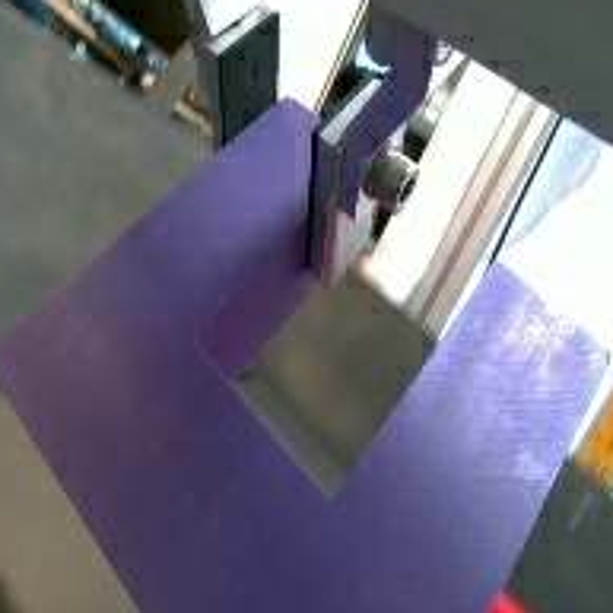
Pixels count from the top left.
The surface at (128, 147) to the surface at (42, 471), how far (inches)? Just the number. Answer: 10.0
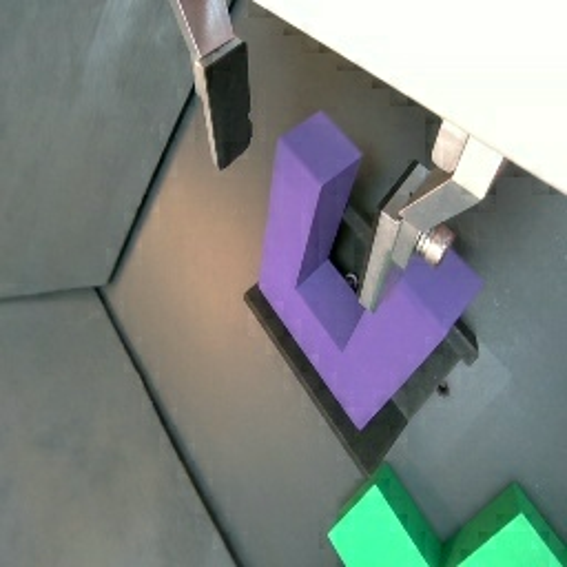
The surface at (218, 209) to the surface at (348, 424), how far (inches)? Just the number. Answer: 6.8
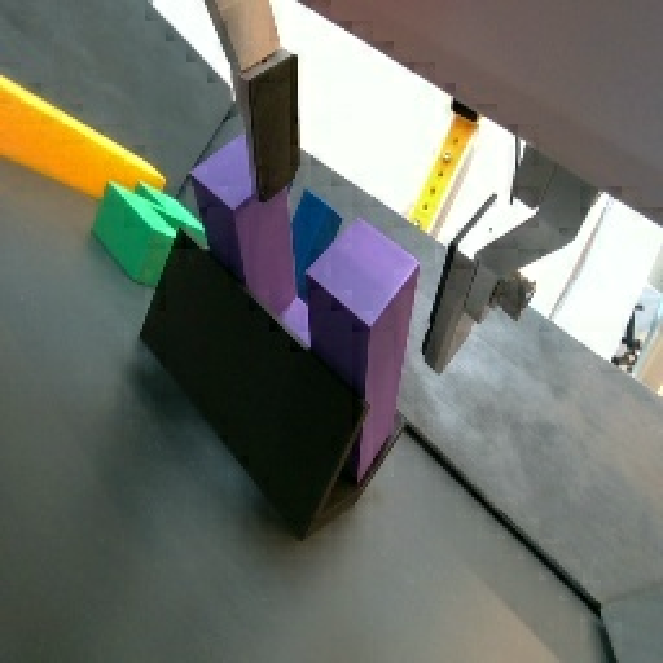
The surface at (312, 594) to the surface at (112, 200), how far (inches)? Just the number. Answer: 9.6
